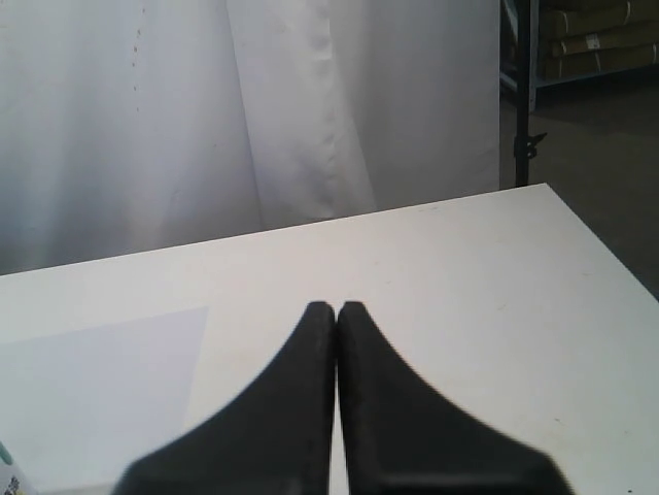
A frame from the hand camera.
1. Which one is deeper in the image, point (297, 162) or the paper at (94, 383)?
Point (297, 162).
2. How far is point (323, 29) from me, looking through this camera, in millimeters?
732mm.
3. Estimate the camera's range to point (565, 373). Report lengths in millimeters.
408mm.
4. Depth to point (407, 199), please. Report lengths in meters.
0.931m.
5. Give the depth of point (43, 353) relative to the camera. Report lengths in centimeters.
52.4cm.
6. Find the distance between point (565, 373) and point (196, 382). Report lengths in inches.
12.3in.
